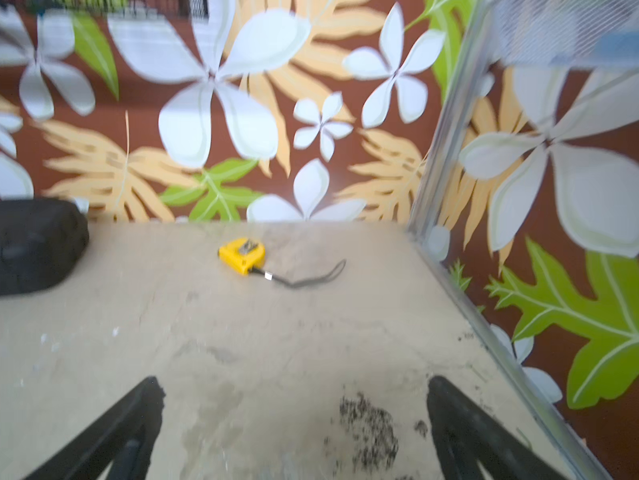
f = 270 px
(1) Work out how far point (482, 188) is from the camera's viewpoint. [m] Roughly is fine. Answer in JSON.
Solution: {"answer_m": 0.43}
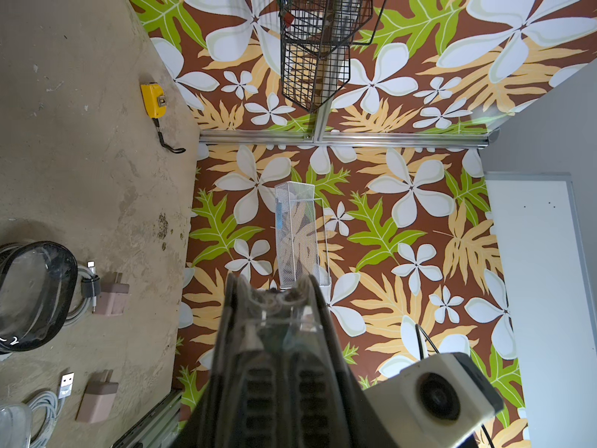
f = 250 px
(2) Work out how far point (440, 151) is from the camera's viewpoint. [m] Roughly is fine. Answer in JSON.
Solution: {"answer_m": 0.89}
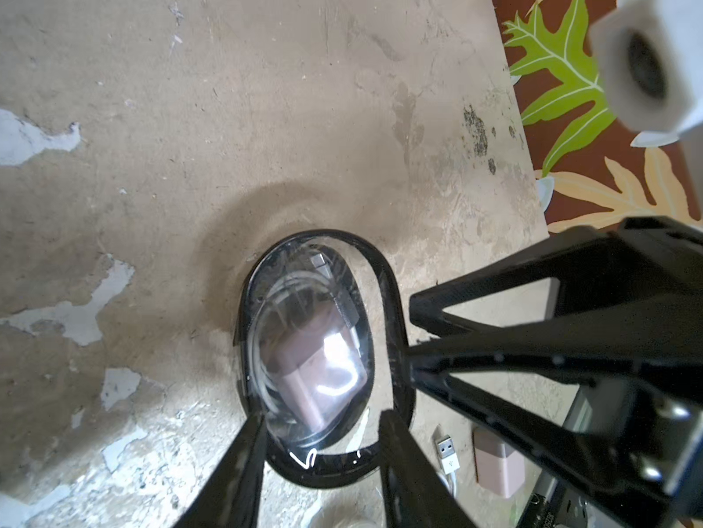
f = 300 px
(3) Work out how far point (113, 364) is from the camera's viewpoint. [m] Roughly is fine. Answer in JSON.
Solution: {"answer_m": 0.11}
